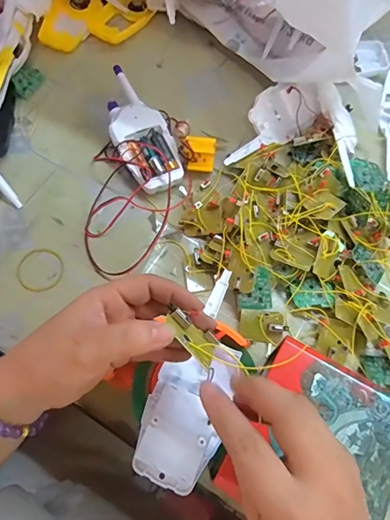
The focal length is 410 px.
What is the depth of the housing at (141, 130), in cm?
48.0
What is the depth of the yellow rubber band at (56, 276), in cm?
43.1
